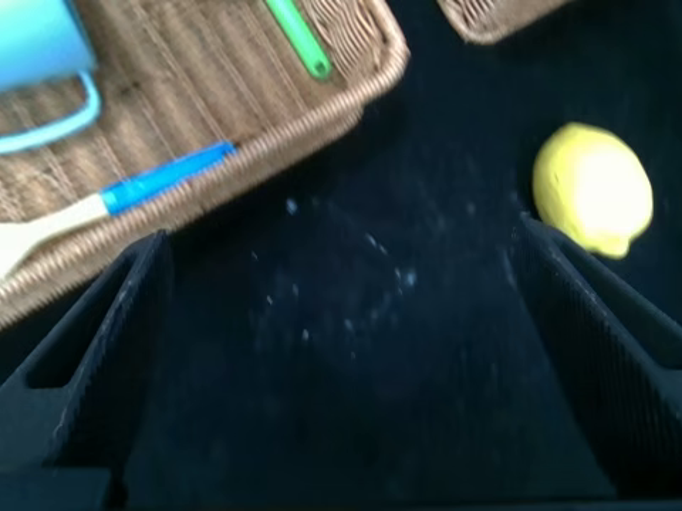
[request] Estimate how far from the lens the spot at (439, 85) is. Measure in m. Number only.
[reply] 0.330
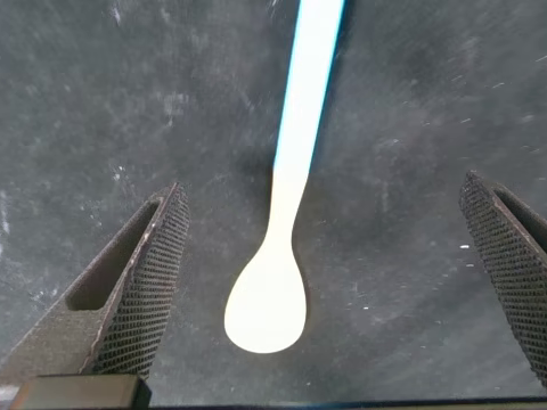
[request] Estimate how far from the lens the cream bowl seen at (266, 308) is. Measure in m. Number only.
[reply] 0.191
